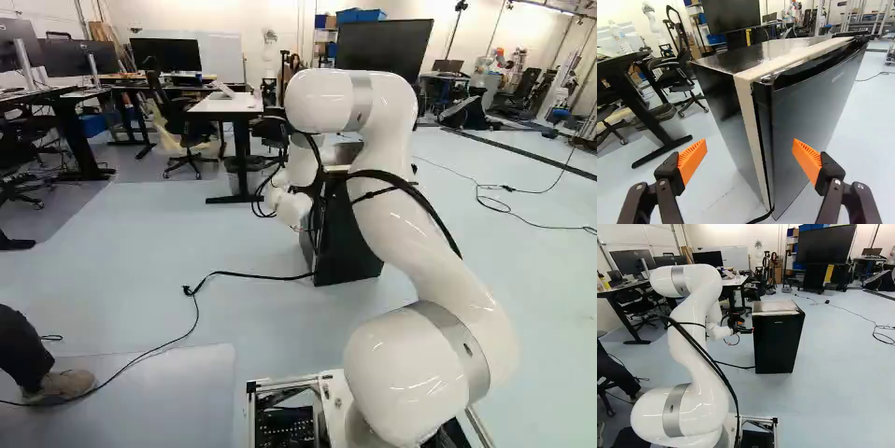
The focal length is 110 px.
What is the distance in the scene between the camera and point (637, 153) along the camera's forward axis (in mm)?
1164

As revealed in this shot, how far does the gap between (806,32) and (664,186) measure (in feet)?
29.597

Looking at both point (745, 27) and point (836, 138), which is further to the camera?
point (745, 27)

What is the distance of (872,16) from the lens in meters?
4.203

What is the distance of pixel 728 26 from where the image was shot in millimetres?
3147

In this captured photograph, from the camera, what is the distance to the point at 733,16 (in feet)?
9.827

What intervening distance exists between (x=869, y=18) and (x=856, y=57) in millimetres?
7233

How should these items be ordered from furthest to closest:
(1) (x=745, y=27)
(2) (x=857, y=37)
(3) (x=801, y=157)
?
(1) (x=745, y=27) > (2) (x=857, y=37) > (3) (x=801, y=157)

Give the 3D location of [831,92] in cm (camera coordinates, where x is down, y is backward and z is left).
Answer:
(-6.3, -29.6, -21.8)

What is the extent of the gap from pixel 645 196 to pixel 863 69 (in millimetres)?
3146

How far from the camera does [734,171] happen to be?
860 mm

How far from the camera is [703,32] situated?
12.066 feet

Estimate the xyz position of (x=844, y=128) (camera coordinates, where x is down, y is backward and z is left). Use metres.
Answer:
(0.119, -1.027, -0.875)

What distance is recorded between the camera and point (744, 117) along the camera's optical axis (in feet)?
0.826

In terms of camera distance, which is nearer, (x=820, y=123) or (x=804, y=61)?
(x=804, y=61)

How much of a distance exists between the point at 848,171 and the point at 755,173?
0.729 metres

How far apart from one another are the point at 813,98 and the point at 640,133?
1.985 metres

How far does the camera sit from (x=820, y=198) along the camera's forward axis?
2.154ft

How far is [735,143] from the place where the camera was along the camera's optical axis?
0.473m

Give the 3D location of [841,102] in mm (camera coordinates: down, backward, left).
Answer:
(-50, -415, -343)

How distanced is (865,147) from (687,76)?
6.183 feet

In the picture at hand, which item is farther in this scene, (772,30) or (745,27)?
(772,30)

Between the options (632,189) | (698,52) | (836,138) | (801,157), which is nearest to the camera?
(632,189)
